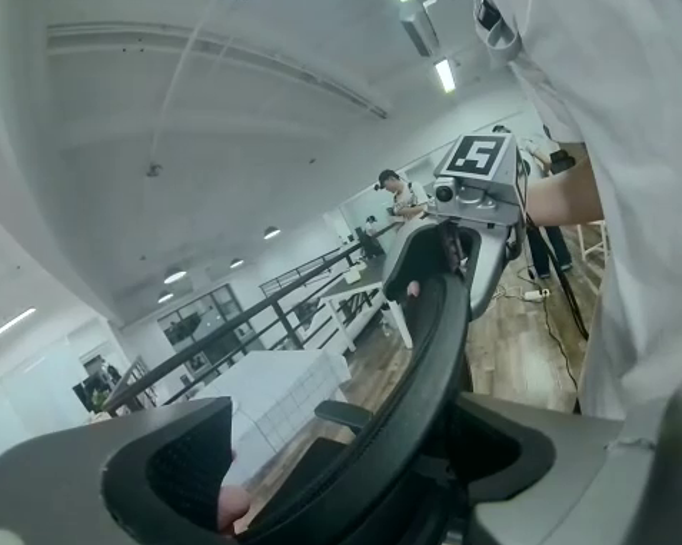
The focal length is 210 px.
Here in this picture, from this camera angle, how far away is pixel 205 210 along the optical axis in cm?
419.3

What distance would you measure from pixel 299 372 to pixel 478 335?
1.567 meters

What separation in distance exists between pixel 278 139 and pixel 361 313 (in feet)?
11.402

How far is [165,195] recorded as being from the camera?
2.984m

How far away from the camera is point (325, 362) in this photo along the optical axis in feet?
3.181

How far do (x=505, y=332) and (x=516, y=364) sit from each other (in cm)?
38.4

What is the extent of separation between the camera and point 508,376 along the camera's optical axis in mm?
1124

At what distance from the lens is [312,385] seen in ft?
2.916

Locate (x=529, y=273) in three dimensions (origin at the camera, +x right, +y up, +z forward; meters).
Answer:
(2.142, 0.002, 2.028)

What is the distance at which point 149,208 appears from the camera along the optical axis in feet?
9.629

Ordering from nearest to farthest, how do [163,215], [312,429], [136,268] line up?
1. [312,429]
2. [163,215]
3. [136,268]

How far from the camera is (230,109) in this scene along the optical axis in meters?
2.385

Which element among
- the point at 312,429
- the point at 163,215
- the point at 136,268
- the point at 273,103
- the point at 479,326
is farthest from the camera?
the point at 136,268

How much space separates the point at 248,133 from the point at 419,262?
3.944 meters

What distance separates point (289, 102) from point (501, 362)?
4.166 meters

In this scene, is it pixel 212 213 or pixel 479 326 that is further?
pixel 212 213

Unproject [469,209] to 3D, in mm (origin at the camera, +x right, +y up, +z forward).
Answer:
(158, 78, 242)

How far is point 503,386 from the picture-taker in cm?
107.5

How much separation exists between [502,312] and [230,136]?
4.242 meters

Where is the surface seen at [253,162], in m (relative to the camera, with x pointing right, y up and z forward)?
(-1.692, 2.187, 3.817)

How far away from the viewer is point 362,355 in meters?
2.252

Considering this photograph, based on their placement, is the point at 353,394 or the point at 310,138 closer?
the point at 353,394

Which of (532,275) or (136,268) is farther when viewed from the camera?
(136,268)
